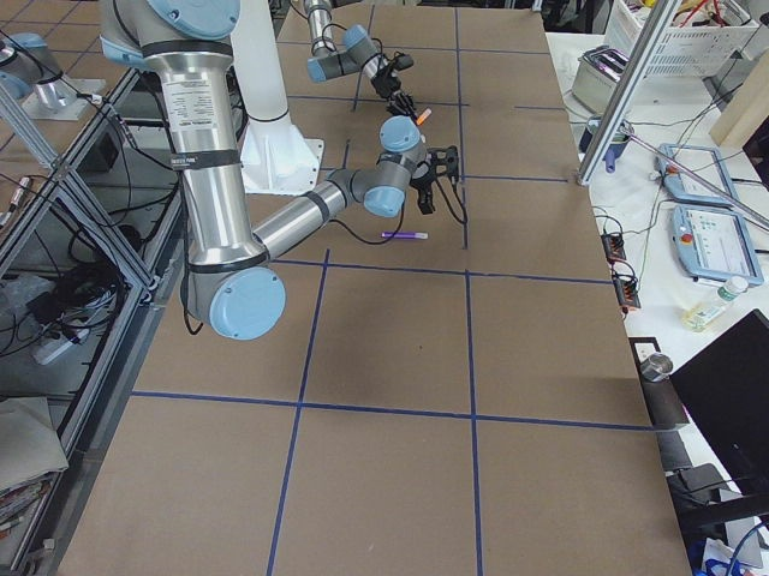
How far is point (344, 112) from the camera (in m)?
1.67
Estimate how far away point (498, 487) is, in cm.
92.2
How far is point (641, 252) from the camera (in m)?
1.41
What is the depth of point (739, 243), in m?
1.43
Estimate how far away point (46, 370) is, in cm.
185.7
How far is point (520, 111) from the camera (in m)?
1.68
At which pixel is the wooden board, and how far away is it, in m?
(746, 108), 1.599 m
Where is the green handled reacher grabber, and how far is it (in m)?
(705, 183), 1.446 m
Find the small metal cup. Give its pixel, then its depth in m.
(656, 367), 1.085 m
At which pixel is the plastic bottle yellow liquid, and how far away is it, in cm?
(699, 315), 121.2 cm
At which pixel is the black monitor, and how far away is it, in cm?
(722, 391), 86.0 cm
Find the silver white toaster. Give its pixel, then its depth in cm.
(600, 70), 175.7 cm
